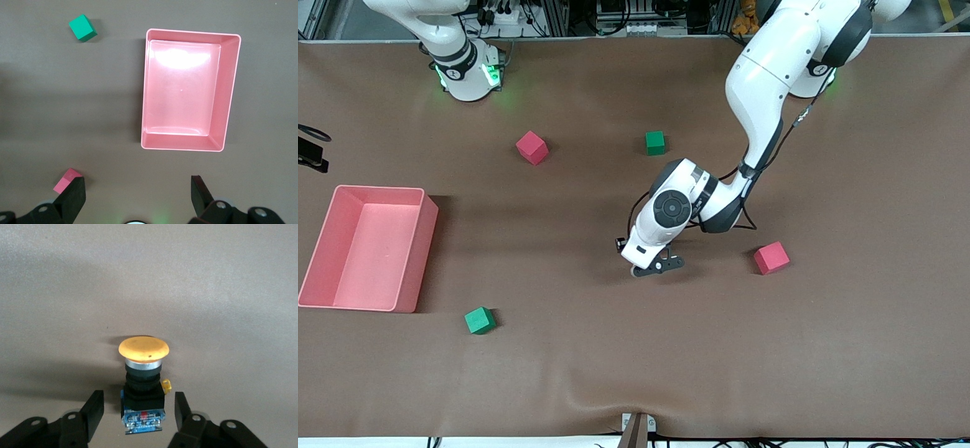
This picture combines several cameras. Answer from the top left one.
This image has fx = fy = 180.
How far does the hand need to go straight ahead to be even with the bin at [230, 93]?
Estimated 0.342 meters.

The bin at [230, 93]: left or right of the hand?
Right, I think.

